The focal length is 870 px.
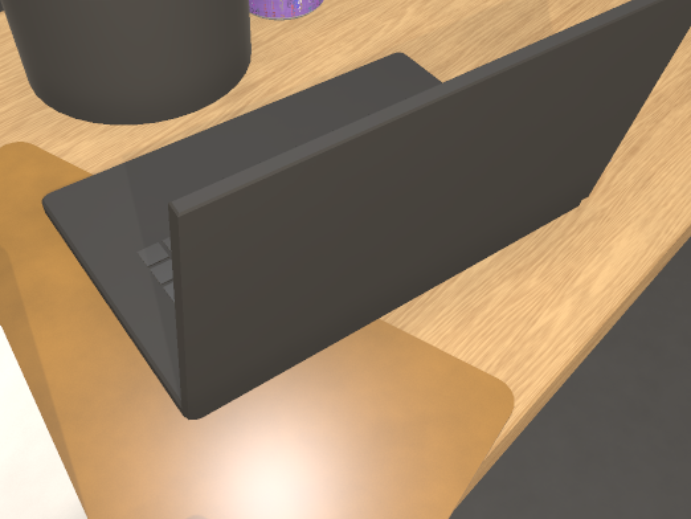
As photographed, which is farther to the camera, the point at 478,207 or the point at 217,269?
the point at 478,207

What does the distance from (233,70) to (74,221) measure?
201 mm

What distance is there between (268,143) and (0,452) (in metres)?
0.34

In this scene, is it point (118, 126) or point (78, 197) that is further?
point (118, 126)

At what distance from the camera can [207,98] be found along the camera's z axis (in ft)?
2.34

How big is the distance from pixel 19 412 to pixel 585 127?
0.35 meters

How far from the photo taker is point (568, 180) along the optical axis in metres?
0.58

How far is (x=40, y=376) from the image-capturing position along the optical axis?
1.747 ft

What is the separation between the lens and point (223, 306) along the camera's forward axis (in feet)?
1.36

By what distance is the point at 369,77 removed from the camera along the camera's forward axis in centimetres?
72.5

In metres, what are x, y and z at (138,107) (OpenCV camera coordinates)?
(-0.164, -0.120, 0.689)

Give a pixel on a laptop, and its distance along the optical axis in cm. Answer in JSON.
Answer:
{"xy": [356, 195], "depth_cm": 40.9}

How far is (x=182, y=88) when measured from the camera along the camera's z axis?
0.69 metres

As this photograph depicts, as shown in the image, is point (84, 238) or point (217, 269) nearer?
point (217, 269)

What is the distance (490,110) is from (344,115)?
278 mm

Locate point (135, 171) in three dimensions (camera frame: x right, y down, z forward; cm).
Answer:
(-15.5, -6.5, 64.2)

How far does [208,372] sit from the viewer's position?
0.47m

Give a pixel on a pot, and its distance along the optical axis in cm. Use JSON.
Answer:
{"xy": [119, 37], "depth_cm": 64.0}

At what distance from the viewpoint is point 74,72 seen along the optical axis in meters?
0.67
